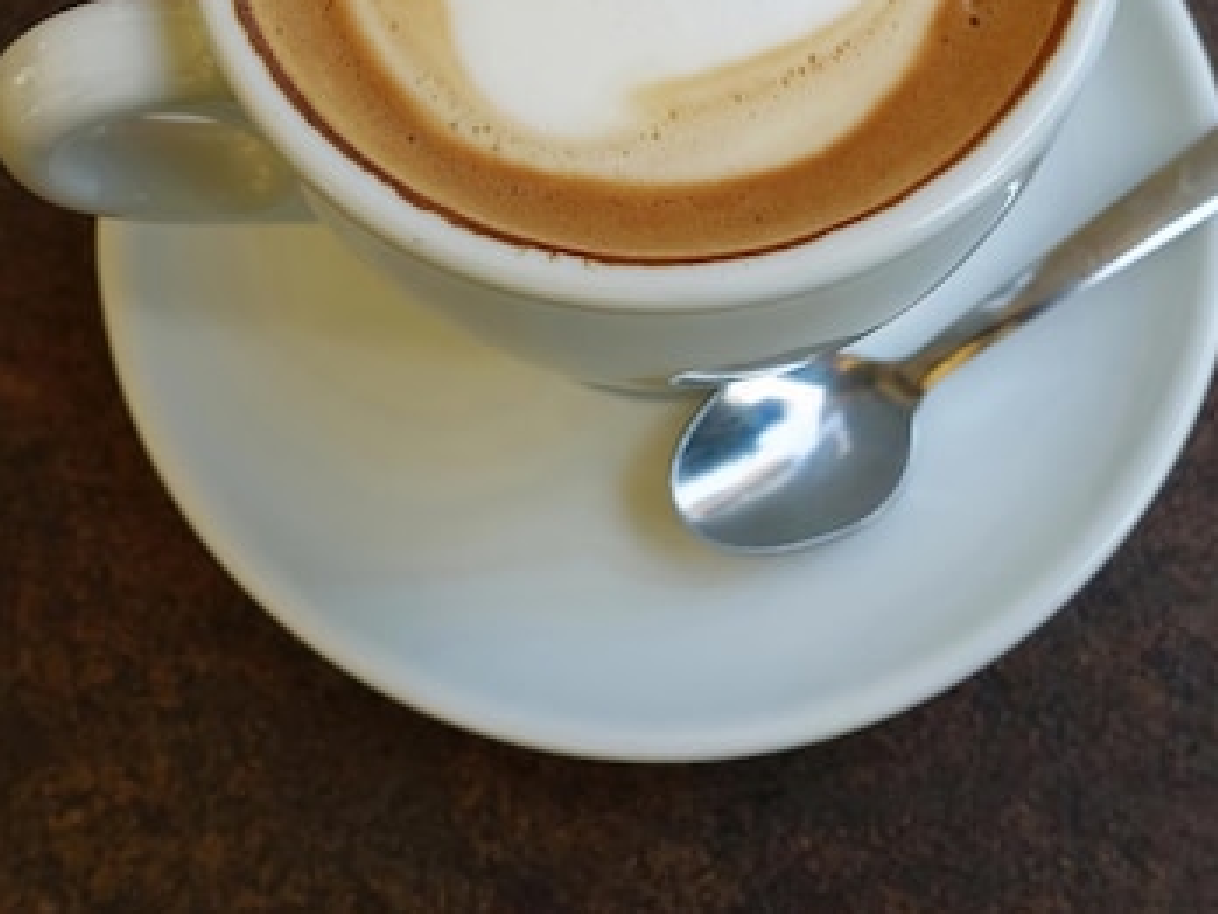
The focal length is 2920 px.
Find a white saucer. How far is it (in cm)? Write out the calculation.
Position in the image: (572, 502)
Edges: (194, 523), (1202, 397)
Size in pixels = √((1202 − 194)² + (523 − 397)²) = 1016 px
Physical size ≈ 12.3 cm
Depth = focal length × physical size ÷ size in pixels = 2920 × 12.3 ÷ 1016 = 35.4 cm
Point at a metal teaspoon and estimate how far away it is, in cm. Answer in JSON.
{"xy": [869, 404], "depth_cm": 36.1}
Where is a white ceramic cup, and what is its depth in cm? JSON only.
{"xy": [575, 316], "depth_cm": 30.9}
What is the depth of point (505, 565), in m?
0.350
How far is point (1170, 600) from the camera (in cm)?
36.6
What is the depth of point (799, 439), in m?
0.358
